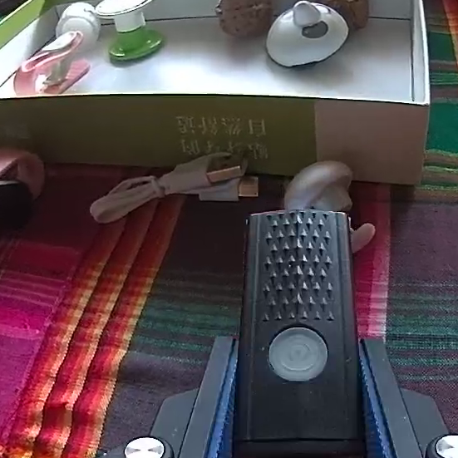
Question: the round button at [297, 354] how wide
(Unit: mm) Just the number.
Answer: 13

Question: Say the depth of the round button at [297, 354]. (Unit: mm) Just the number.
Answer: 107

